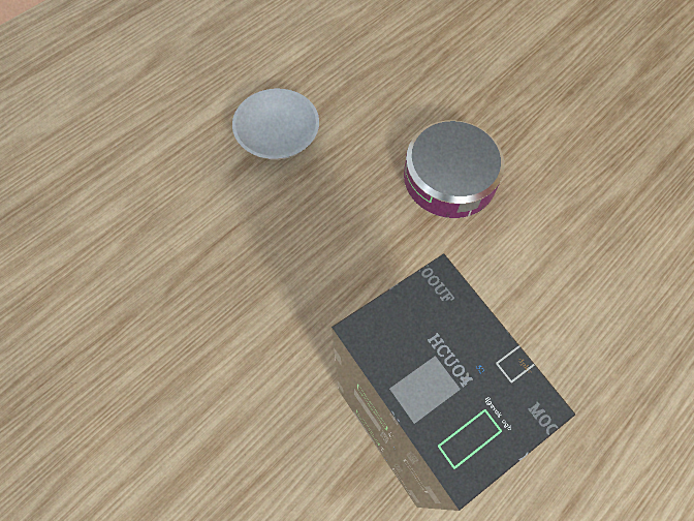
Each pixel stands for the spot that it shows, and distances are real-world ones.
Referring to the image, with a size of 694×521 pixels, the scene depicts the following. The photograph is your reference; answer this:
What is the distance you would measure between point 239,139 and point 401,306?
0.281 m

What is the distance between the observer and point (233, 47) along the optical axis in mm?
559

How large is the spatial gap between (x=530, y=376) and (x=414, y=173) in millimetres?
243

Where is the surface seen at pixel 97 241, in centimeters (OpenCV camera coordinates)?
(-20.9, -1.6, 47.1)

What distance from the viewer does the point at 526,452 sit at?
0.240 metres

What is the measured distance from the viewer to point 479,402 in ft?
0.818

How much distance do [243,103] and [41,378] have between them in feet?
0.916

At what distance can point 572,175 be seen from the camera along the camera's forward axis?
19.51 inches

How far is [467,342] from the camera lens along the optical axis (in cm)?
26.1

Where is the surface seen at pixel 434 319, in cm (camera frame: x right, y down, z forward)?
(4.3, 2.9, 26.6)

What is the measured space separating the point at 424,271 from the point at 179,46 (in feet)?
1.361

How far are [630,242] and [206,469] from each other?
0.394 meters

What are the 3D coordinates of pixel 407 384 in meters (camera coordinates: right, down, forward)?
(0.028, 0.058, 0.253)

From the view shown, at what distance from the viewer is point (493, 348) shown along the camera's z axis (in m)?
0.259

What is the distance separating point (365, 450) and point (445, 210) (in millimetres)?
205

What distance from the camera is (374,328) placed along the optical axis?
26.4 centimetres

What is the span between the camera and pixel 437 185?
0.451 m

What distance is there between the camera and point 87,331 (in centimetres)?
44.0
